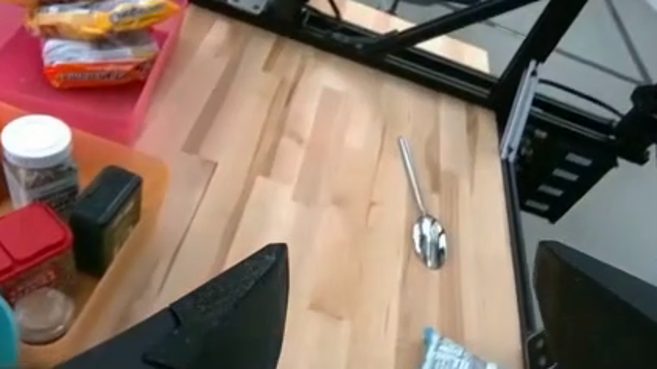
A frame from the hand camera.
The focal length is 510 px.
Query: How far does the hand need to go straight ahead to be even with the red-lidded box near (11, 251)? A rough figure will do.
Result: 8 inches
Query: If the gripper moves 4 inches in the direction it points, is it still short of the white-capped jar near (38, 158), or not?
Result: yes
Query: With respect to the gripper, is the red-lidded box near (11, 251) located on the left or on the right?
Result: left
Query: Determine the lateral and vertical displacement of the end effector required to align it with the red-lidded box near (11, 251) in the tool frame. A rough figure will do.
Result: 10 inches left, then 4 inches down
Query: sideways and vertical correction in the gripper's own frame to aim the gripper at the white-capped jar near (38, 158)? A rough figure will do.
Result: 10 inches left, then 2 inches down
